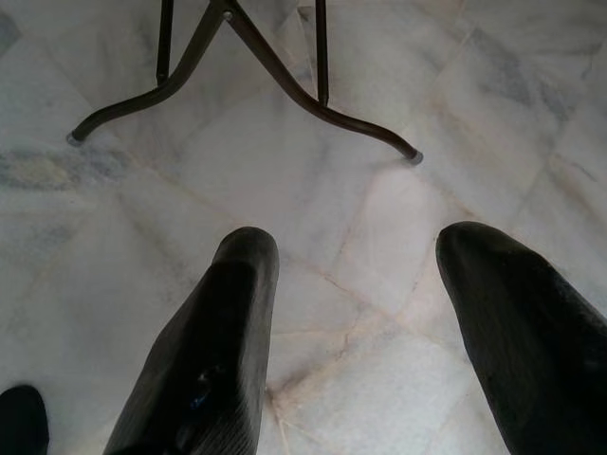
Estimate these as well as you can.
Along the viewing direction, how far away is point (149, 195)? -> 26.5 in
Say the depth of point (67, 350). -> 24.2 in
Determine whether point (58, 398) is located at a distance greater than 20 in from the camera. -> yes
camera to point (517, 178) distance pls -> 29.5 in
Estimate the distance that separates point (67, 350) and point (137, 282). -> 5.9 in
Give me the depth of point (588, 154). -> 30.8 in
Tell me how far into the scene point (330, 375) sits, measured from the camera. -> 25.3 in
